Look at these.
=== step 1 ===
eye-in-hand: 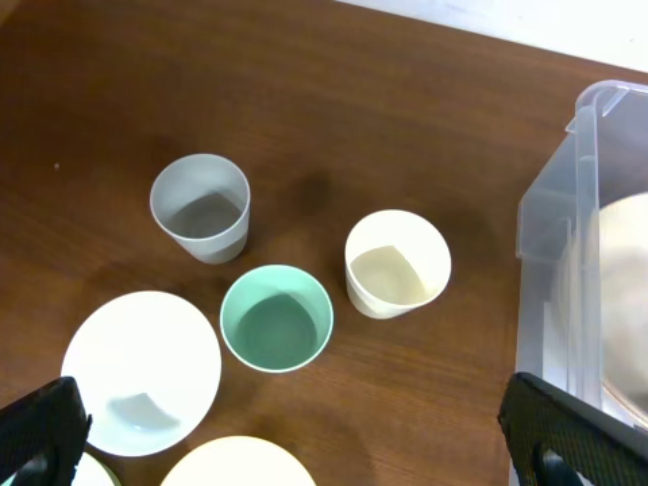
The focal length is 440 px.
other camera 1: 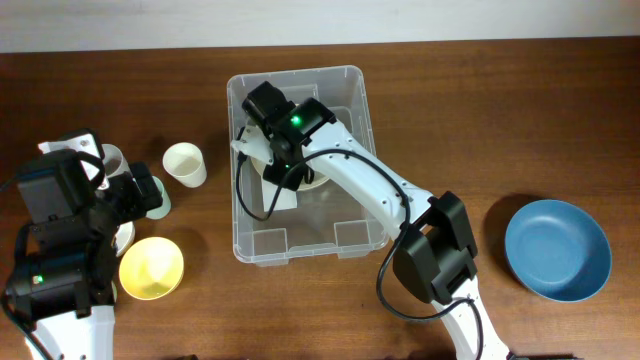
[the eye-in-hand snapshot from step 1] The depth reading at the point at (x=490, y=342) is 393 millimeters.
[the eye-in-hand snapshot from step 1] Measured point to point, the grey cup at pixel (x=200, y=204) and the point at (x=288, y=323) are 135 millimeters apart.
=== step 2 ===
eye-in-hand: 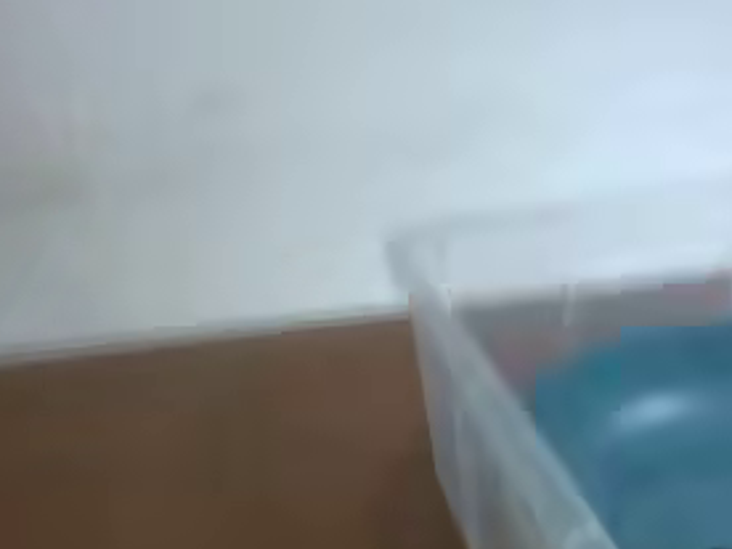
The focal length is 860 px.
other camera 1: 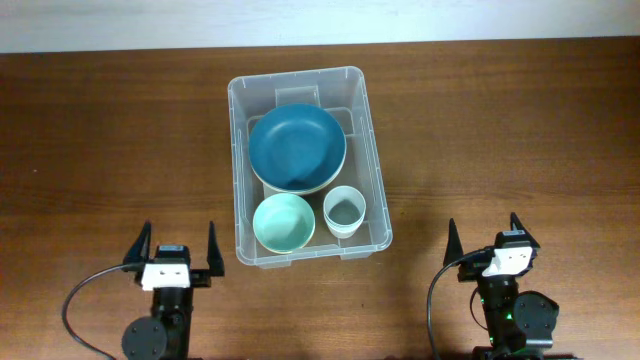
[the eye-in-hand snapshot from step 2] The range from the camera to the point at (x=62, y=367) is 628 millimeters.
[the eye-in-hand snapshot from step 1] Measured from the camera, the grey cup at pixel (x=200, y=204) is 399 millimeters away.
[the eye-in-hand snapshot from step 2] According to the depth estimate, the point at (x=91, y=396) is 581 millimeters from the camera.
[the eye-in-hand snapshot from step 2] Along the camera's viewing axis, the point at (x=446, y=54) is 600 millimeters out.
